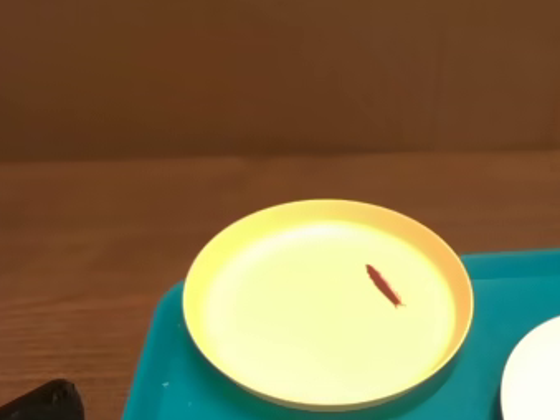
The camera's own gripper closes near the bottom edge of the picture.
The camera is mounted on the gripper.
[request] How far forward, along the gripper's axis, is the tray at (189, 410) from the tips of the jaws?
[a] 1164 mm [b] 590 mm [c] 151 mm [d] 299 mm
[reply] c
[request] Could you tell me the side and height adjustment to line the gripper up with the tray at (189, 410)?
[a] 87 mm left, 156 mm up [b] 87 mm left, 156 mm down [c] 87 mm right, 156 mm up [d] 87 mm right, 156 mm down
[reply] b
